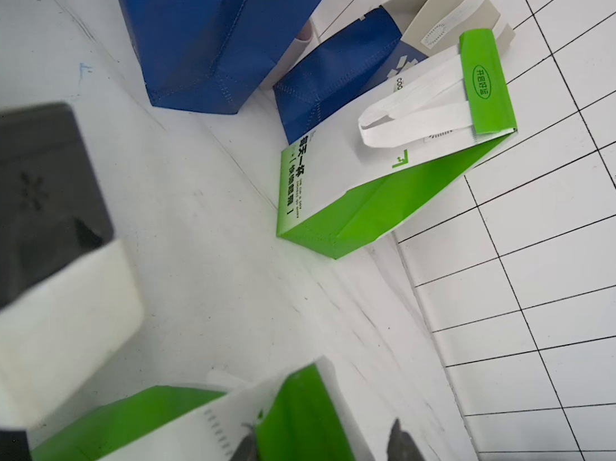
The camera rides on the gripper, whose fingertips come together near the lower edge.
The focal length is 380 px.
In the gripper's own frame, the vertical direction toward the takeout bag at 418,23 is up.
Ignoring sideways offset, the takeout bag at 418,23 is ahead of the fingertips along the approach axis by 15.4in.
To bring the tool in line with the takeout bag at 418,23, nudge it right.
